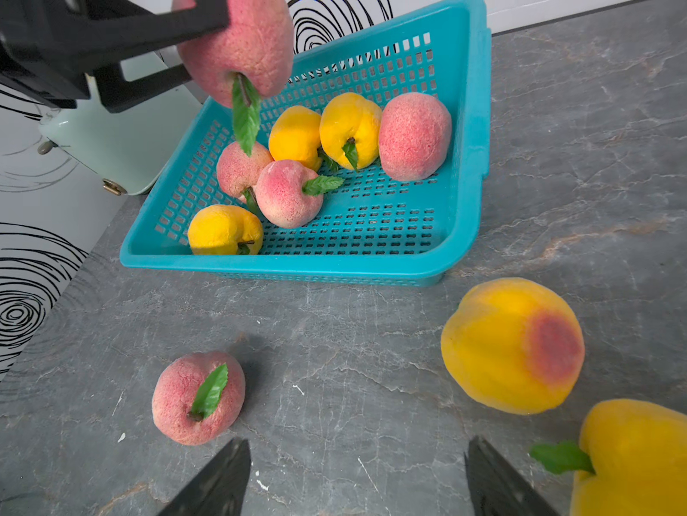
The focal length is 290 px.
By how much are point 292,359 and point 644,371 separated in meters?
0.270

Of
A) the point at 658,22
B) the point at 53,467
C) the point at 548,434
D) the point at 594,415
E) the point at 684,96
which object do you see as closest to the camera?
the point at 594,415

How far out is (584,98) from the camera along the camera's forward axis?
0.275 meters

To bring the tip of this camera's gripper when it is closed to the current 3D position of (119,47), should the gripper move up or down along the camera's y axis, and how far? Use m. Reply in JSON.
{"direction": "up", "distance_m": 0.135}

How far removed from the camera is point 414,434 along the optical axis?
0.215 m

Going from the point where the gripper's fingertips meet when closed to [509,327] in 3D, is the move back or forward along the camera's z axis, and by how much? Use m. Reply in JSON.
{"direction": "forward", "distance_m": 0.058}

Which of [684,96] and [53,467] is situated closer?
[684,96]

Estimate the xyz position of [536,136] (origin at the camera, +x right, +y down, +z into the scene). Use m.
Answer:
(0.194, -0.114, 0.280)

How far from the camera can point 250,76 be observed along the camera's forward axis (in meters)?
0.179

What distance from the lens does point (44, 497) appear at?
355mm

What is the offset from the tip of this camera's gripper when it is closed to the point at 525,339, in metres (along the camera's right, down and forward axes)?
(0.091, -0.010, 0.052)

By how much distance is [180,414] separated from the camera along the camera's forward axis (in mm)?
240

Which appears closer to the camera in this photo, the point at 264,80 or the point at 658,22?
the point at 264,80

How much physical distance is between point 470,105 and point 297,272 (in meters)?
0.160

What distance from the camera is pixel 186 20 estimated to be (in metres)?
0.145

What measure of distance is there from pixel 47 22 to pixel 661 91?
0.423 metres

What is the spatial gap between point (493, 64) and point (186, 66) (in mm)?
350

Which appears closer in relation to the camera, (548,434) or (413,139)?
(548,434)

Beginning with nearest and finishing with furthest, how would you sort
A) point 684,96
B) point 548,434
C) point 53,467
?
point 548,434
point 684,96
point 53,467

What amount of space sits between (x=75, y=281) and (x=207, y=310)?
0.382 metres

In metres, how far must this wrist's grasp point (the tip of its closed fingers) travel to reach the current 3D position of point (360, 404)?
0.161

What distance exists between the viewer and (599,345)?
0.188 meters

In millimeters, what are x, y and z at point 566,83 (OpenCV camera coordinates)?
(237, -172, 292)

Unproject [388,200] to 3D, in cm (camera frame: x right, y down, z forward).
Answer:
(5.1, -6.0, 31.9)

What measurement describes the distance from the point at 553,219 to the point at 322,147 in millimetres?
260

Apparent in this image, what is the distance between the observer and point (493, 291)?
173mm

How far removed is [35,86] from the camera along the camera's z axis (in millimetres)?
142
